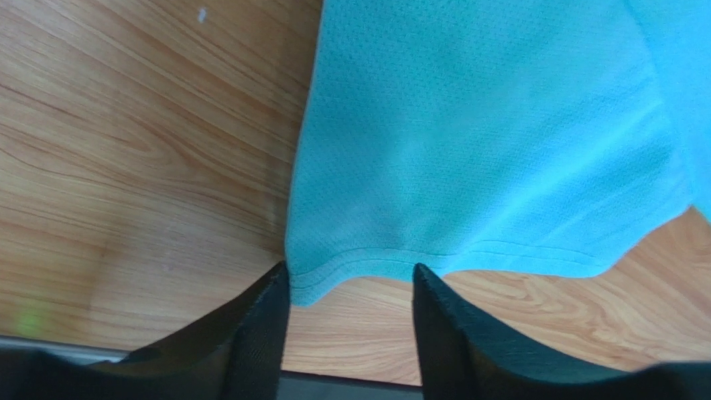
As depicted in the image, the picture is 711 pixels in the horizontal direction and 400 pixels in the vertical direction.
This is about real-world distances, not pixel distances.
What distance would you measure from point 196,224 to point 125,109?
4.0cm

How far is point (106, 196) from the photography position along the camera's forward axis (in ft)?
0.380

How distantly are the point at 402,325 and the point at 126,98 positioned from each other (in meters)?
0.149

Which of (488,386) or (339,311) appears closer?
(488,386)

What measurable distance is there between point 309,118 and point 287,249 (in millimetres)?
48

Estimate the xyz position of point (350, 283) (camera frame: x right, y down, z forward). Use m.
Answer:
(-0.002, 0.033, 0.170)

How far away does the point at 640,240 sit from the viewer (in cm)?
21.6

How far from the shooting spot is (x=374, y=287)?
17.6 cm

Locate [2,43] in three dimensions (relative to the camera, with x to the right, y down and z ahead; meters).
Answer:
(-0.072, -0.032, 0.088)

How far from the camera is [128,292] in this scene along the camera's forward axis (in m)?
0.139

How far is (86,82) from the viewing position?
0.097 meters

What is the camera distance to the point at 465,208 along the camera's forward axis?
0.514 feet

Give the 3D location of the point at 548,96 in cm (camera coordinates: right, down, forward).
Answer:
(6.1, -3.3, 13.9)

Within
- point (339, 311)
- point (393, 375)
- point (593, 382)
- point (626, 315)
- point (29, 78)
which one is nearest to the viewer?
point (593, 382)

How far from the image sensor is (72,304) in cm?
13.5

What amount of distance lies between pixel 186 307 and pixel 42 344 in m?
0.047

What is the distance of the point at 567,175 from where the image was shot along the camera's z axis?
16.5cm

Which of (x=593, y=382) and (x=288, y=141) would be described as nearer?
(x=593, y=382)

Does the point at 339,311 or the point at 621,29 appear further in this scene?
the point at 339,311

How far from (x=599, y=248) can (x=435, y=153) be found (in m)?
0.114

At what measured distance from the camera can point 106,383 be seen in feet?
0.136

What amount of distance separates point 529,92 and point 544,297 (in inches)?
5.10

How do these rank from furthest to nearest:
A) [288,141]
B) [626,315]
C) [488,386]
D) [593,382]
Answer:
[626,315] > [288,141] > [488,386] > [593,382]
